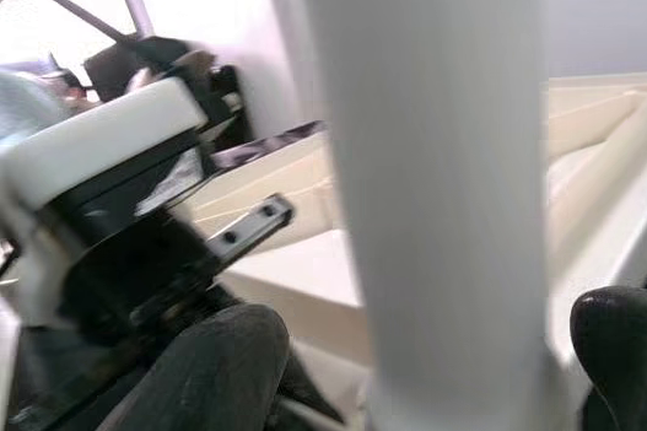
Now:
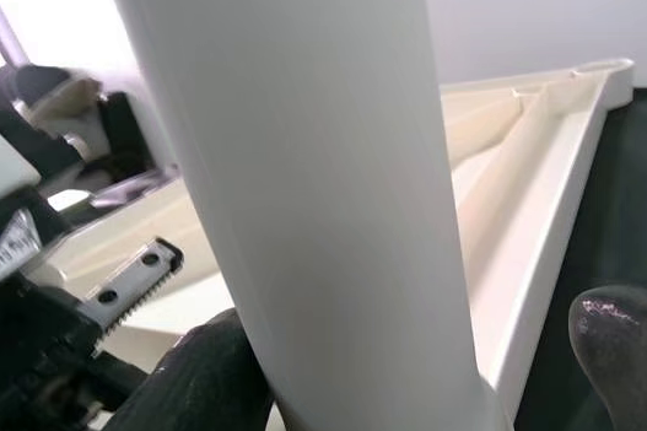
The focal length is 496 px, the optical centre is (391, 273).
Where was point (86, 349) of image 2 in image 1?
[207, 279]
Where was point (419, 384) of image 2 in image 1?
[509, 319]
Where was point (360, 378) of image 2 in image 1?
[459, 304]
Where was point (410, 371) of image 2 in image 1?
[504, 305]
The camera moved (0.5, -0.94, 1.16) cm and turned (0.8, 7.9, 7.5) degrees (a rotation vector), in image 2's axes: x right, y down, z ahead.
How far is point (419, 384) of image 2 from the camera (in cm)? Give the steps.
Same point in image 1: (509, 319)
Lens distortion: small
Corrected for the turn = (509, 319) rotated by (-0.8, -7.9, -7.5) degrees = (444, 314)
Parallax in y = 314 - 384 = -70 px
Pixels from centre = 314 - 273 = 41 px
Depth = (focal length * move down - pixels from centre * move ahead) / parallax = (496 * (-0.94) - 41 * 1.16) / (-70) = (-466.24 - 47.56) / (-70) = -513.8 / (-70) = 7.3 cm
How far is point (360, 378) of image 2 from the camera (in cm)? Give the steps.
Same point in image 1: (459, 304)
Lens distortion: small
Corrected for the turn = (459, 304) rotated by (-0.8, -7.9, -7.5) degrees = (394, 306)
Parallax in y = 306 - 378 = -72 px
Pixels from centre = 306 - 273 = 33 px
Depth = (focal length * move down - pixels from centre * move ahead) / parallax = (496 * (-0.94) - 33 * 1.16) / (-72) = (-466.24 - 38.28) / (-72) = -504.52 / (-72) = 7.0 cm
